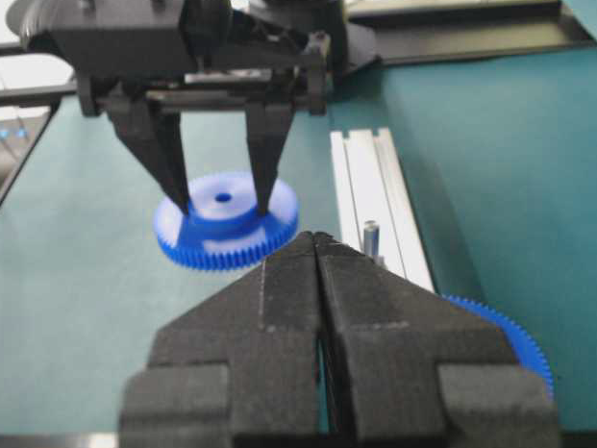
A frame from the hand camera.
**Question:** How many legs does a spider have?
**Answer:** A spider has eight legs.

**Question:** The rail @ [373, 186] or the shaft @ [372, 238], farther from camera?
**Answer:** The rail

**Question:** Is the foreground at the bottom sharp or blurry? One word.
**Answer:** Blurry

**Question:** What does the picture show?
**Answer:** A robot workspace with a green surface, where a dark gripper holds a blue gear while another blue gear lies near a white rail with a metal shaft.

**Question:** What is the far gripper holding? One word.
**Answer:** Gear

